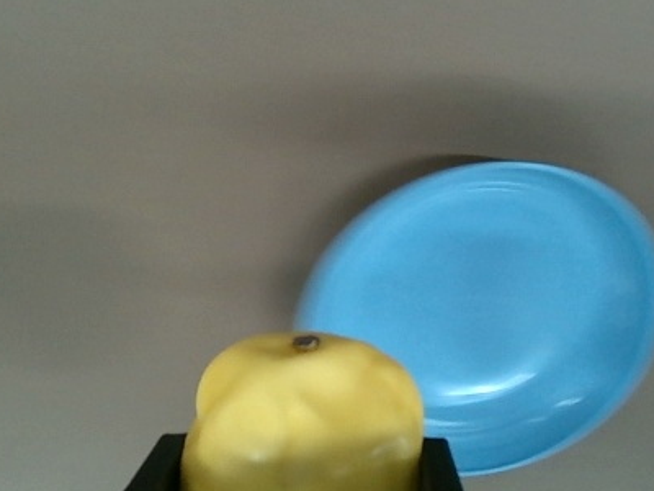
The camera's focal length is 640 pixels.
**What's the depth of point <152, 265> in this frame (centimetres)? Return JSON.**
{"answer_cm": 33.1}

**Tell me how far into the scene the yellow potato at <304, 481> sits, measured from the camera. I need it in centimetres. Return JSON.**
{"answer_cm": 13.2}

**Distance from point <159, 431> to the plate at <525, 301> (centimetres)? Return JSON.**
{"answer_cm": 22.4}

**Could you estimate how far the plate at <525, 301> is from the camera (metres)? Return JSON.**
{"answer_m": 0.348}

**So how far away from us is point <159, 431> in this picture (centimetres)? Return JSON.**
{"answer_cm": 37.6}

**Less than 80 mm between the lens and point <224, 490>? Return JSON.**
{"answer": false}

